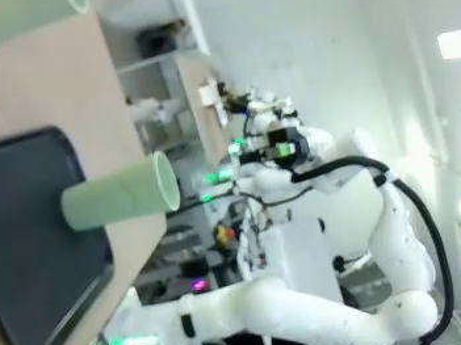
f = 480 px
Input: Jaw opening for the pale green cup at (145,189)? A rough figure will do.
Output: 68 mm
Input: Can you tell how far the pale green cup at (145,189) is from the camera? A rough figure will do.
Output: 650 mm
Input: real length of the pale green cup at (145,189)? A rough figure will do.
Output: 178 mm
